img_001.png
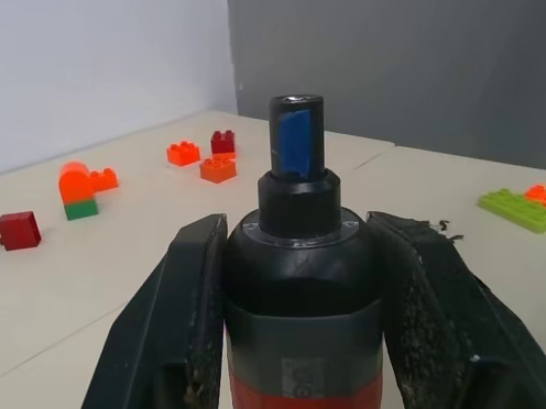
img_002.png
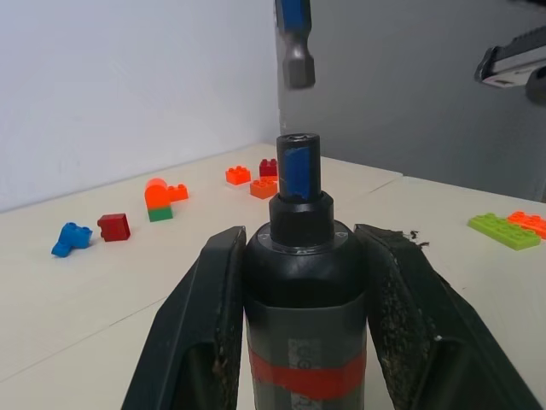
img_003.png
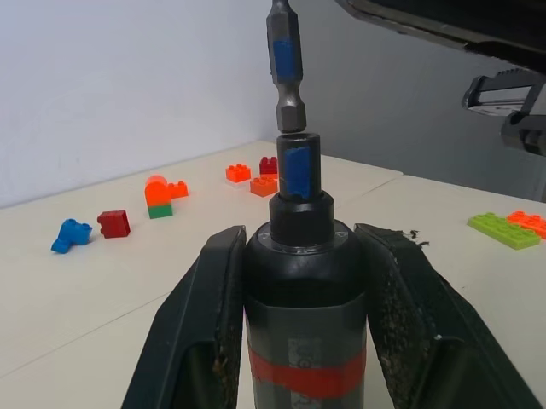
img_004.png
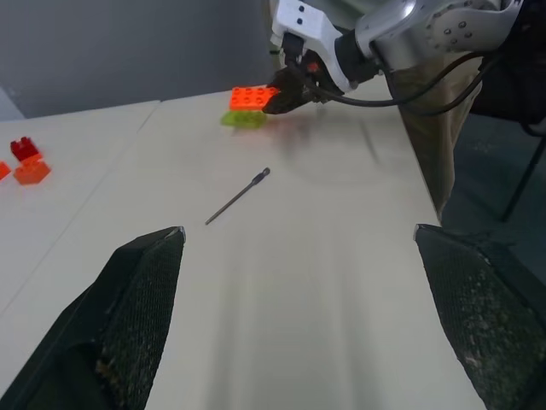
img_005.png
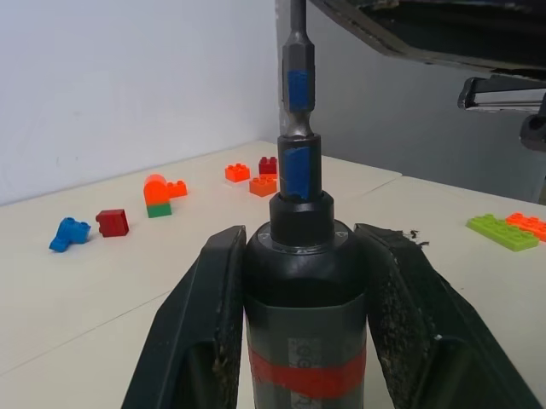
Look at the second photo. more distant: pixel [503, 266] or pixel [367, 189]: Pixel [367, 189]
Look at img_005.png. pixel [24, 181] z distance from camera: 54.6 cm
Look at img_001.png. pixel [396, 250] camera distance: 7.9 cm
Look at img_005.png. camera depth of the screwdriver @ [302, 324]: 7.9 cm
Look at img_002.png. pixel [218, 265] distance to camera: 7.3 cm
